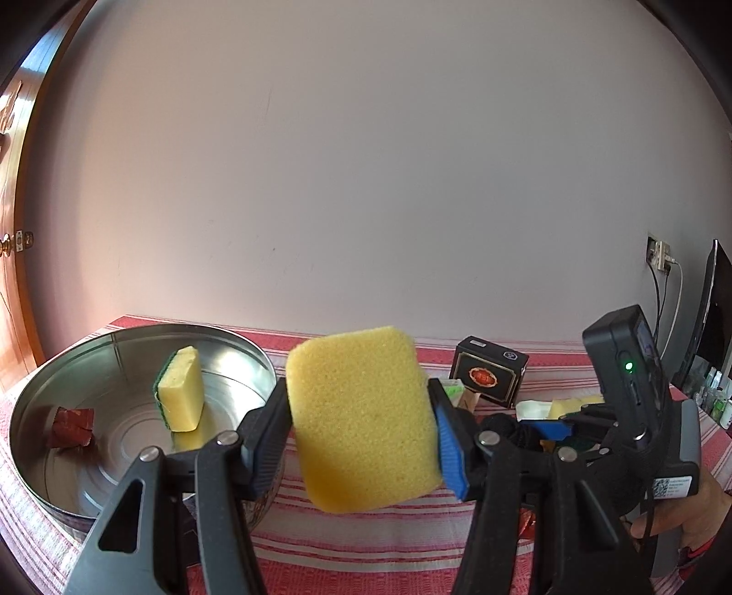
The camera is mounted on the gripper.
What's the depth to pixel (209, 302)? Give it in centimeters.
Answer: 44.7 cm from the camera.
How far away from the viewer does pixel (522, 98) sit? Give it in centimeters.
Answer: It's 33.2 cm away.
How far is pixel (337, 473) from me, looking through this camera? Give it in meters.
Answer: That's 0.083 m.
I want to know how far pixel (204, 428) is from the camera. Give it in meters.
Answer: The camera is 0.215 m from pixel (204, 428).
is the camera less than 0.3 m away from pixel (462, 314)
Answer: No.
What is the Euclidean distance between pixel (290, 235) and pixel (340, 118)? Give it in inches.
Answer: It's about 8.0 in.
